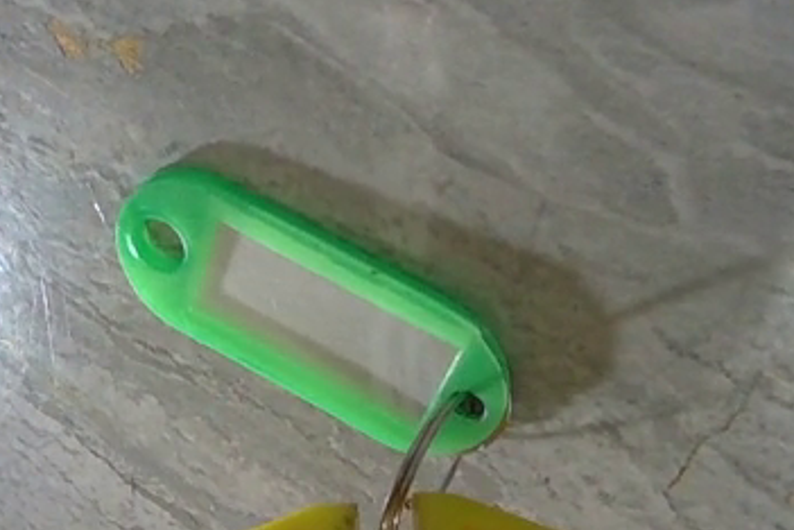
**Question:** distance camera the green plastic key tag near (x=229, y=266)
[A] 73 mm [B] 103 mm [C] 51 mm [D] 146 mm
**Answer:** [B] 103 mm

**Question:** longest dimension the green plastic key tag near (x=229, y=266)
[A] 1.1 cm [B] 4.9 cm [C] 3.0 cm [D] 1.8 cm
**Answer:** [B] 4.9 cm

